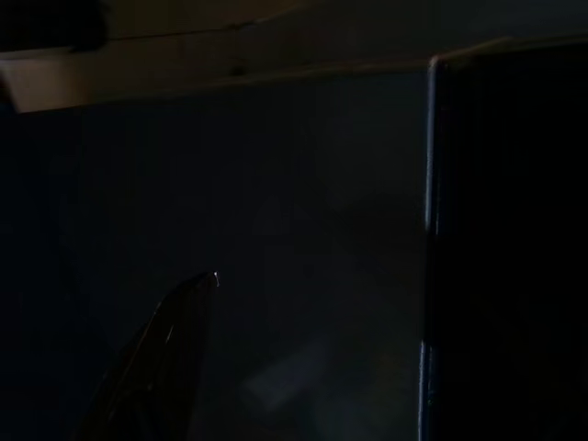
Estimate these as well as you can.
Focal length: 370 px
Of the point at (x=227, y=61) and the point at (x=182, y=313), is the latter farther from the camera?
no
Estimate the true distance between the point at (x=217, y=54) and the point at (x=227, y=61). Tell me briefly.
The 3D distance between the point at (x=217, y=54) and the point at (x=227, y=61) comes to 1.0 inches.
depth check: the point at (x=202, y=299) beyond the point at (x=190, y=44)?
no
